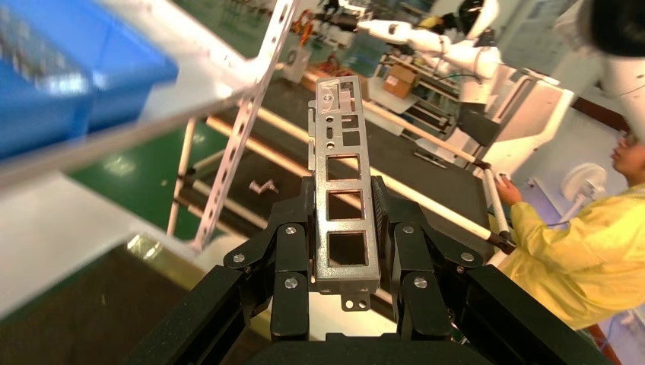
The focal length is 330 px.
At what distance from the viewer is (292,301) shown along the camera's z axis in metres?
0.091

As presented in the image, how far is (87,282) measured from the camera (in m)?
0.426

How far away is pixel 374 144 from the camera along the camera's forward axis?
131.2 cm

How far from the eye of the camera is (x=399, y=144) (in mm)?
1447

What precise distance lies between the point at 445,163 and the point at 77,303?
4.507 ft

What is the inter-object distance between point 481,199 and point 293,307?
4.225ft

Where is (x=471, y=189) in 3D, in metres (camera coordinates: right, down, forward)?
(0.575, 0.013, 1.283)

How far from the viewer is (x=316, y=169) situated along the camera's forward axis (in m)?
0.162

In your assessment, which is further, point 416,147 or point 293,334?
point 416,147

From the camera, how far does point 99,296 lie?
1.371ft

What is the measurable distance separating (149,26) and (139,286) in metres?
0.354

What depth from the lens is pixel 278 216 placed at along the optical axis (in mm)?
133

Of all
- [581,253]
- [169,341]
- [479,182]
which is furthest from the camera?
[479,182]

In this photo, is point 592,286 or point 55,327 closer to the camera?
point 55,327

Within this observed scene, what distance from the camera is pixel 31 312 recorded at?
14.77 inches

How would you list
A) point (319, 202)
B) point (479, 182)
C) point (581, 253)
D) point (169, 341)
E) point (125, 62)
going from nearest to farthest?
point (169, 341) < point (319, 202) < point (125, 62) < point (581, 253) < point (479, 182)

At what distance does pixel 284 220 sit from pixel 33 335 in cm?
40.8

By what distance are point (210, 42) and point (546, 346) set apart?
516mm

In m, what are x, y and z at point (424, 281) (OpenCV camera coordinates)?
(0.029, 0.027, 0.095)

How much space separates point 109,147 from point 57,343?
252mm

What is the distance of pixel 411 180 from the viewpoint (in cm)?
114.1

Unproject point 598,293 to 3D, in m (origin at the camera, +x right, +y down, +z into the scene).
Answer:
(0.772, 0.299, 0.918)

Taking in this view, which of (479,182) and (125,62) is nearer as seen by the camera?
(125,62)
